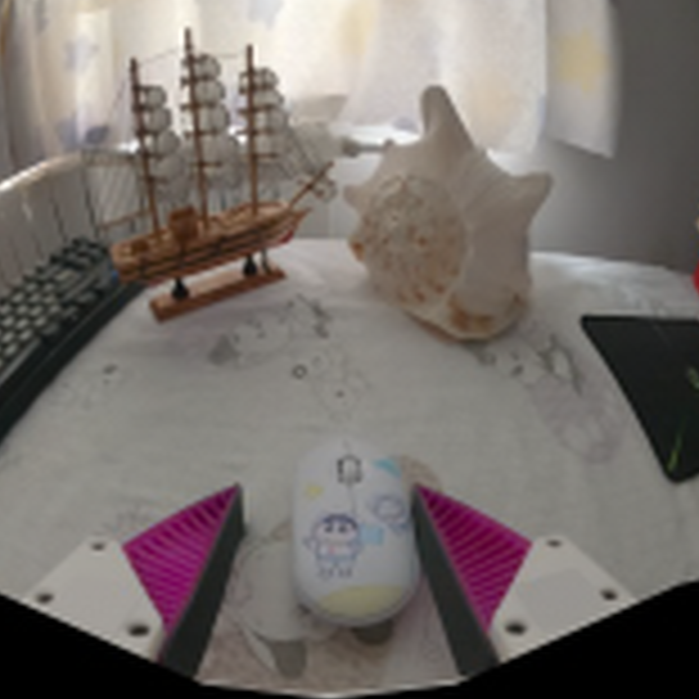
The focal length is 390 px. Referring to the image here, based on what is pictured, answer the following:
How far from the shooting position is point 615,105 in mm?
428

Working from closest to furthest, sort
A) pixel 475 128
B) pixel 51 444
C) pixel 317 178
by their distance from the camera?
pixel 51 444 → pixel 317 178 → pixel 475 128

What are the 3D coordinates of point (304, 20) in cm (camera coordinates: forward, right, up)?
(44.2, -6.1, 50.5)

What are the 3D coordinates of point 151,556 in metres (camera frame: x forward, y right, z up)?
(0.094, -0.057, -0.062)

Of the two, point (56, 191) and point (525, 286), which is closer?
point (525, 286)

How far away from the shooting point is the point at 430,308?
32.0 cm

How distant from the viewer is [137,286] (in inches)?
13.72

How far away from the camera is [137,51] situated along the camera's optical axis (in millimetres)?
400

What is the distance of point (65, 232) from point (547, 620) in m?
0.827

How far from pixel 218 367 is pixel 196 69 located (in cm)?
22.7

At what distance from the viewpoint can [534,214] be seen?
0.892 feet

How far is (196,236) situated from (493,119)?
424mm

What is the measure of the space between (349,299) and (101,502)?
0.262 metres

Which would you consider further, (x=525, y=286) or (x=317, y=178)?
(x=317, y=178)

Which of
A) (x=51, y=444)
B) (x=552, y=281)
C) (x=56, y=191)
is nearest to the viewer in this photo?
(x=51, y=444)

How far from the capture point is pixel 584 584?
7.4 centimetres

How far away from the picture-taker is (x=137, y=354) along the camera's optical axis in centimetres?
28.8

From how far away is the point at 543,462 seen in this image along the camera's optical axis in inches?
8.81

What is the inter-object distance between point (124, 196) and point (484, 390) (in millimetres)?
304

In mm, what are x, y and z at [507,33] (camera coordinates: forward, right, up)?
(356, 216, 411)

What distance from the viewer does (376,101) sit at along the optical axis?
0.486 meters

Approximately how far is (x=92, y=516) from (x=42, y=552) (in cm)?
4.4

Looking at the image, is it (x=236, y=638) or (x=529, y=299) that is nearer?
(x=236, y=638)
